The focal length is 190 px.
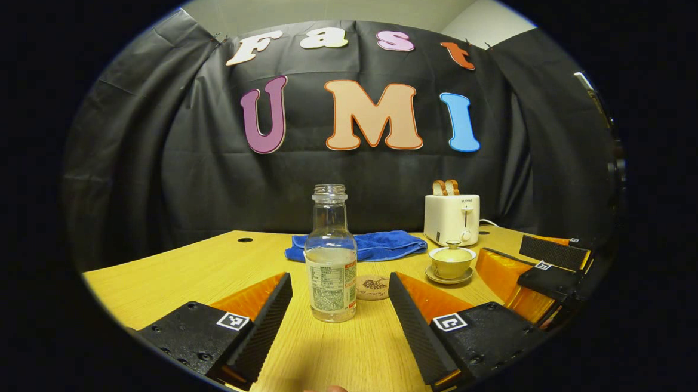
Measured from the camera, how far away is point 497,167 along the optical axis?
60.4 cm

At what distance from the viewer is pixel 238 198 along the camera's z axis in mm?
619

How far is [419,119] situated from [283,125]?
0.466 m

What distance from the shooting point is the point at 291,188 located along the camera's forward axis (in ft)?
2.041

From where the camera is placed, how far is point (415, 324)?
79mm

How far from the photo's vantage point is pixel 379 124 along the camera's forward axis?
0.588 meters

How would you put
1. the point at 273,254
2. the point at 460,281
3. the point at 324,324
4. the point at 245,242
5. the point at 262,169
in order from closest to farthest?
the point at 324,324, the point at 460,281, the point at 273,254, the point at 245,242, the point at 262,169

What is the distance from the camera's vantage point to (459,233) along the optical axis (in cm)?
42.7

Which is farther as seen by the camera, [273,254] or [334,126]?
[334,126]

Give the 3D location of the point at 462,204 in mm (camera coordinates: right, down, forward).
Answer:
(290, 25, 426)

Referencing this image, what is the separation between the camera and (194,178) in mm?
576

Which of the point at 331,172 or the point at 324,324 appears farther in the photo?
the point at 331,172

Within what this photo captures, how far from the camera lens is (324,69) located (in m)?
0.573

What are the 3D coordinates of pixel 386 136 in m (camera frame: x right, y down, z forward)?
(0.124, -0.222, 0.598)

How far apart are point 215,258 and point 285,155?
0.423 m

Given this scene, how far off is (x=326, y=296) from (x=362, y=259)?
249 mm

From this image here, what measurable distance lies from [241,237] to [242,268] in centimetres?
26.8

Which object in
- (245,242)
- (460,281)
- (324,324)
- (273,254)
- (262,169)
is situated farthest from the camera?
(262,169)

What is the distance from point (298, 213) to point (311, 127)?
0.339 meters

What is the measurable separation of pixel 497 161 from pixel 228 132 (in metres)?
1.076

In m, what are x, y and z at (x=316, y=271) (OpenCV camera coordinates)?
(-0.034, 0.091, 0.184)

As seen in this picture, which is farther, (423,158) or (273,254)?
(423,158)

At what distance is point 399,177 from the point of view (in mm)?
622
